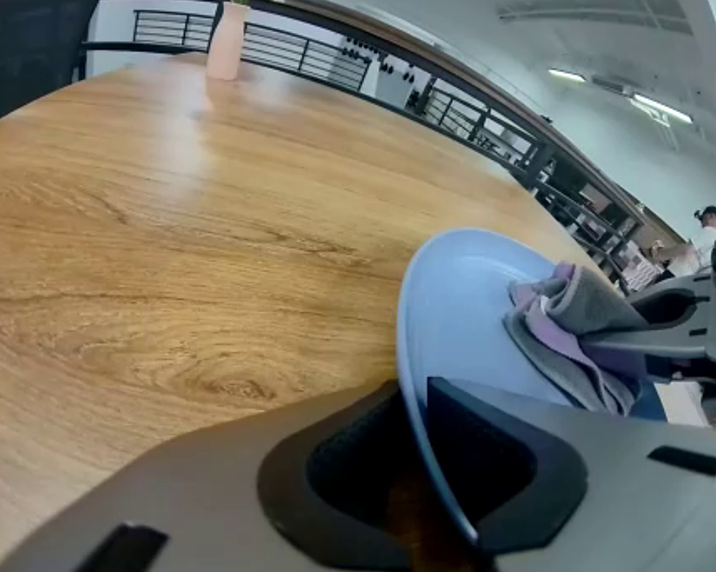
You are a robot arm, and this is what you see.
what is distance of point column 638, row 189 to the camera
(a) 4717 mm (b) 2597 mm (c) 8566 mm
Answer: b
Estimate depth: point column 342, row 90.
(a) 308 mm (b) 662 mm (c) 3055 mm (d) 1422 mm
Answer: b
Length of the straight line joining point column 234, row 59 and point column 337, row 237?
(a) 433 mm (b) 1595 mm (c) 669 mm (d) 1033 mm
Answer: a
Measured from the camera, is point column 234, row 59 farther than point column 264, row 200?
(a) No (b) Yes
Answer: b
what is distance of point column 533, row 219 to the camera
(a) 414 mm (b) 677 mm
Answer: a
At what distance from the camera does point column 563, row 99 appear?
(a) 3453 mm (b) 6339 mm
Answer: a
